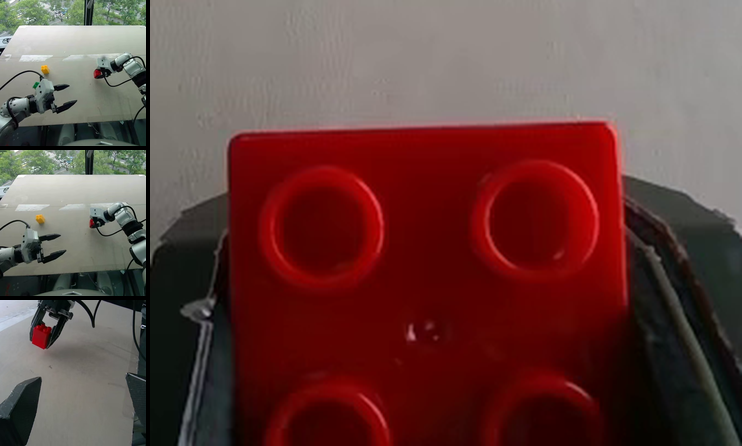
The camera is separated from the red cube at column 425, row 330 by 0.071 m.
The real-world distance between the surface at column 355, row 159 and the red cube at column 425, row 330 is approximately 0.015 m.
The estimated depth of the surface at column 401, row 71 from the camera is 0.124 m.
Of the surface at column 499, row 297 and the surface at column 375, row 1, the one with the larger depth is the surface at column 375, row 1.
